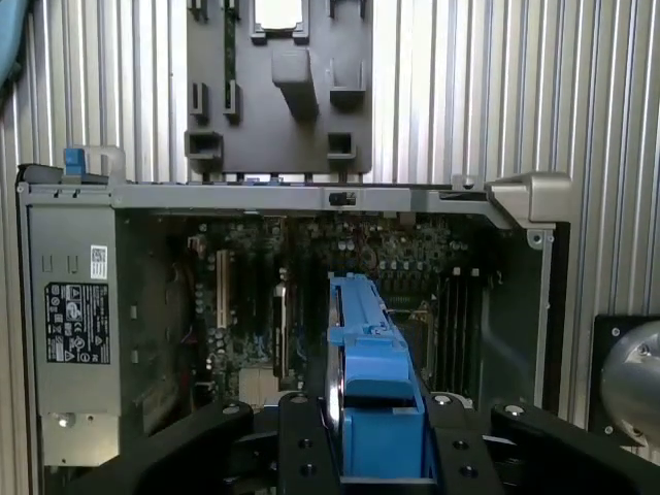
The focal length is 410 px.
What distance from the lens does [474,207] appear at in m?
0.311

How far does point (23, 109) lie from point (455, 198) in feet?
1.610

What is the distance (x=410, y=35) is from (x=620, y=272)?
36.6cm

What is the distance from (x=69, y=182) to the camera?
1.006 ft

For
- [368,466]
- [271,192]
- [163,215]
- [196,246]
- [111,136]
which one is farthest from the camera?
[111,136]

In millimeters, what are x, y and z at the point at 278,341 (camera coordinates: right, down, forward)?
(-49, 84, 384)

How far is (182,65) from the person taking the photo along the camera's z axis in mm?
458

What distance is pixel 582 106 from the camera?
45.6cm

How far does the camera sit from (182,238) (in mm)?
431

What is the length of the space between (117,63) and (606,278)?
0.619 m

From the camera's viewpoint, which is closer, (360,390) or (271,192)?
(360,390)

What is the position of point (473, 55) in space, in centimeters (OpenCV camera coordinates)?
(16.0, -22.1, 45.1)

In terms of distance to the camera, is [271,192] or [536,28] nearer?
[271,192]

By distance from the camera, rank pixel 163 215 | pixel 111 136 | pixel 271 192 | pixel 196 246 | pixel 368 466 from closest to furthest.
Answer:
pixel 368 466, pixel 271 192, pixel 163 215, pixel 196 246, pixel 111 136

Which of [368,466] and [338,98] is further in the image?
[338,98]

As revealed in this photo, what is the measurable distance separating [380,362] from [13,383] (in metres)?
0.559

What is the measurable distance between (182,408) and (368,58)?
0.437 meters

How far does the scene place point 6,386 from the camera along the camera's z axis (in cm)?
48.8

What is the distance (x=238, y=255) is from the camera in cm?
44.9

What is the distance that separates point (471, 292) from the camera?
1.468ft

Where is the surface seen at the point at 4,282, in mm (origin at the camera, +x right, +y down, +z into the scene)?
(-387, 35, 479)

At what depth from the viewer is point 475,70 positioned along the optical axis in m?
0.452

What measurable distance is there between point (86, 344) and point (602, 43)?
59.6 centimetres
